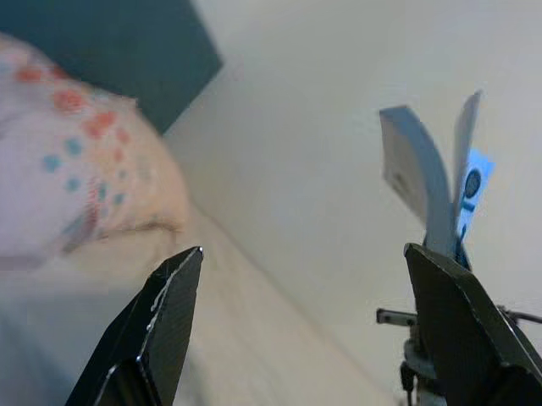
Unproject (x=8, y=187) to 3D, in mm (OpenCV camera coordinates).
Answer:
(-258, -15, 334)

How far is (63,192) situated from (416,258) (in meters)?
0.398

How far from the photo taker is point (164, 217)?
2.479 ft

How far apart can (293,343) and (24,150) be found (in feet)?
2.267

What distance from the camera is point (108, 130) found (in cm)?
50.2

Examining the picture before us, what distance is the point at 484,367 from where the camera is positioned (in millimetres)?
70

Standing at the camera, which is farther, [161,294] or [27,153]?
[27,153]

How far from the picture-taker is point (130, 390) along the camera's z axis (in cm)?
6.7

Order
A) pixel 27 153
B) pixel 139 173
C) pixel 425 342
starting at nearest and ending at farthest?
pixel 425 342, pixel 27 153, pixel 139 173

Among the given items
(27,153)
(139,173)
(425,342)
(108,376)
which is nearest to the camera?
(108,376)

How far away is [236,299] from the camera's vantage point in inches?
31.22

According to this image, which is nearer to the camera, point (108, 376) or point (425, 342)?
point (108, 376)

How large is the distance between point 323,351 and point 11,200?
2.627ft

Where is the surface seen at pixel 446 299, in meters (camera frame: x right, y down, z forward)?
(0.044, 0.024, 0.086)

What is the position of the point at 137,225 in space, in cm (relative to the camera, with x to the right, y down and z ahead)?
(-25.6, 4.3, 65.4)

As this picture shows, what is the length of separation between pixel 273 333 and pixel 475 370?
0.770 metres

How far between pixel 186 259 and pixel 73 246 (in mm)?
423

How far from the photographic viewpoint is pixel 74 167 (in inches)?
16.02

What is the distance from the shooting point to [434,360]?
8.8 centimetres

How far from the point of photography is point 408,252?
0.113 m

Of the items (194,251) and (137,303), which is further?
(194,251)

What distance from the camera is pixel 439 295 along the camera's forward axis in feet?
0.293

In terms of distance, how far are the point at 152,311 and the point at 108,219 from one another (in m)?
0.450
